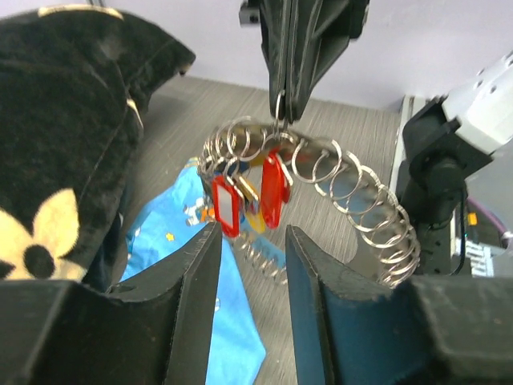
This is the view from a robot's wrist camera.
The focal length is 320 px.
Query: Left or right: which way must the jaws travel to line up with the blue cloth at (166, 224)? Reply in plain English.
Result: Relative to my fingers, the blue cloth at (166, 224) is on my left.
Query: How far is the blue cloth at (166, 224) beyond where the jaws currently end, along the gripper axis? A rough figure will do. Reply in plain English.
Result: The gripper's remaining advance to be level with the blue cloth at (166, 224) is 14 cm.
